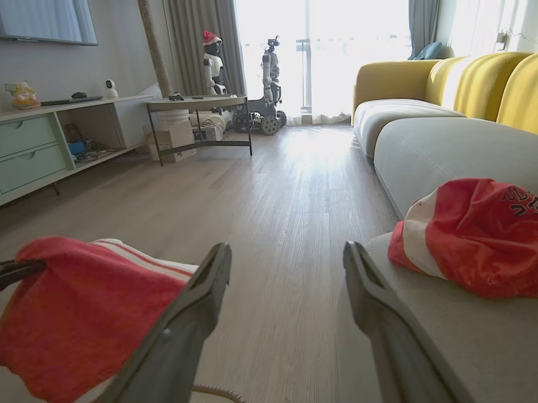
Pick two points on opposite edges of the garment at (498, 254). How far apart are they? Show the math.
Real size ≈ 11.2 cm
Opposite edges: (483, 296), (523, 189)
Apparent size = √((523 − 483)² + (296 − 189)²) = 114 px
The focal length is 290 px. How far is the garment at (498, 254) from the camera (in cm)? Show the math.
Distance = focal length × real size ÷ apparent size = 290 × 11.2 ÷ 114 = 28.5 cm
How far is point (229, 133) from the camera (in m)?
3.49
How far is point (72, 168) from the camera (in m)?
1.68
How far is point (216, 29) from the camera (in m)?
3.46
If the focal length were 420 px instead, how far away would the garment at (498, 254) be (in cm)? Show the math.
Distance = focal length × real size ÷ apparent size = 420 × 11.2 ÷ 114 = 41.3 cm
